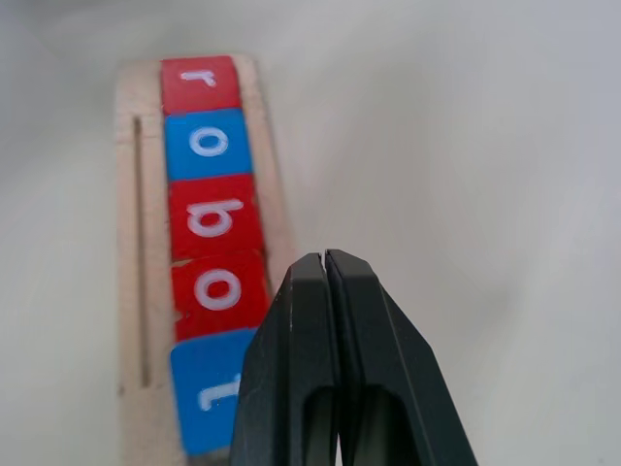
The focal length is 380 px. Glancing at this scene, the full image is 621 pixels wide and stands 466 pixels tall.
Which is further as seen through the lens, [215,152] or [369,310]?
[215,152]

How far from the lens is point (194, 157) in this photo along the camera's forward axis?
0.15m

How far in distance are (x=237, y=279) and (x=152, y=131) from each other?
0.08 metres

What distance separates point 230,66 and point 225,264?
101 mm

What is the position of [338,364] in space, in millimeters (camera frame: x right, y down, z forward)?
(5, 21, 61)

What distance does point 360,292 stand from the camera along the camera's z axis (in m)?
0.07

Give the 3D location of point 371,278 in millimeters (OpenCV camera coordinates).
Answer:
(13, 9, 76)

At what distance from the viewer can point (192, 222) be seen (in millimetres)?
140

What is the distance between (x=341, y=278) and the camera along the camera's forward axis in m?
0.08

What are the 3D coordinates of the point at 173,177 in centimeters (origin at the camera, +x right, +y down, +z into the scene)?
(-5.1, -2.1, 14.9)

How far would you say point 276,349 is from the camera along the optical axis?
0.206ft

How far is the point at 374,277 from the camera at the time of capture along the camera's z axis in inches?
3.00

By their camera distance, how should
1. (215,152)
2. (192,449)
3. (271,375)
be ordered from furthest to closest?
(215,152) → (192,449) → (271,375)

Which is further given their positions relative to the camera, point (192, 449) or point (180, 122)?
point (180, 122)

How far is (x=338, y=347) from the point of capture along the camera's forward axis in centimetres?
6.8

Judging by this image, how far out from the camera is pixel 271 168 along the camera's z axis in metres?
0.16

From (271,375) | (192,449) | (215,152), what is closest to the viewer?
(271,375)

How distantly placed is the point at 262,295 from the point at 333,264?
0.169 ft

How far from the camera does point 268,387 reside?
0.190ft

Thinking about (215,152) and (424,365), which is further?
(215,152)

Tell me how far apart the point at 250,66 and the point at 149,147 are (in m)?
0.07

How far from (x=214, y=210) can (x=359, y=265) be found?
3.05 inches

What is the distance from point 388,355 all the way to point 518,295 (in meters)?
0.12
